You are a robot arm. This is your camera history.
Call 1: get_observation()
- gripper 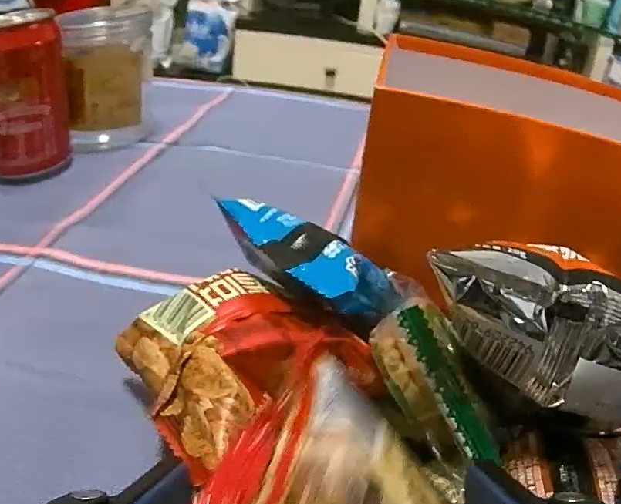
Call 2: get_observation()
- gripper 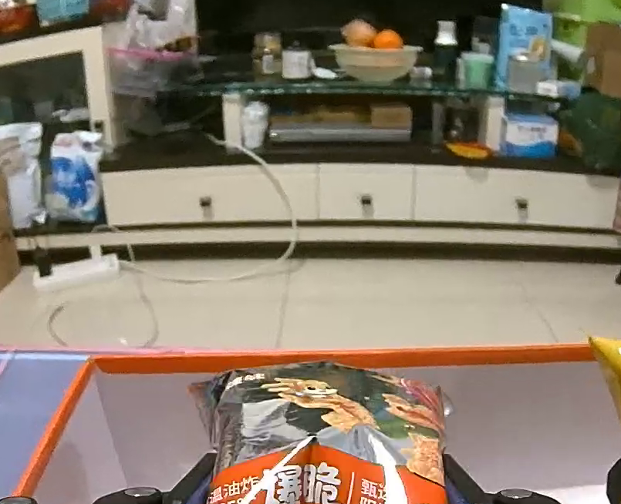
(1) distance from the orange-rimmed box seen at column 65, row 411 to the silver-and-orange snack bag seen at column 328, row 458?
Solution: Around 14.9 cm.
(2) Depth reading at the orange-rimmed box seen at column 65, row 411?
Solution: Around 21.8 cm.
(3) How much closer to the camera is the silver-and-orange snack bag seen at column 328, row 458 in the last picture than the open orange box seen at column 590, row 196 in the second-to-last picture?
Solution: 11.4 cm.
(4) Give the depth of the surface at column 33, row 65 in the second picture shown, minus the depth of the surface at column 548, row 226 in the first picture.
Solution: 124.6 cm.
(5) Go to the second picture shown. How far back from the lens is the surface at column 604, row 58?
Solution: Around 139.1 cm.
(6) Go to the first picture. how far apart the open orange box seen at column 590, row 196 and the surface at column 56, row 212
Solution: Around 30.2 cm.
